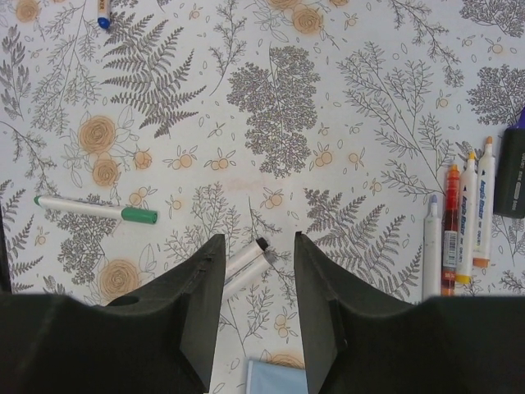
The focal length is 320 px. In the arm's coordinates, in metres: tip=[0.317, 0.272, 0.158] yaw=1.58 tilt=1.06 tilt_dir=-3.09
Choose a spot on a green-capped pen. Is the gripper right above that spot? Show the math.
Green-capped pen: at (98, 210)
Going straight down, the gripper lands at: (275, 252)
Gap right in the picture ≈ -0.167 m
Gap up in the picture ≈ 0.039 m
Picture right, in the arm's axes = (cos(yaw), sin(yaw)) = (cos(1.58), sin(1.58)) = (-0.009, 1.000)
Picture up, in the arm's axes = (-sin(yaw), cos(yaw)) = (-1.000, -0.009)
Move = gap right × picture right + gap up × picture up = -0.167 × (-0.009, 1.000) + 0.039 × (-1.000, -0.009) = (-0.037, -0.167) m
New position = tip + move = (0.317, 0.272) + (-0.037, -0.167) = (0.280, 0.105) m
Distance to move = √((-0.037)² + (-0.167)²) = 0.171 m
Lined up (within 0.02 m)? 0.171 ≥ 0.02, so no
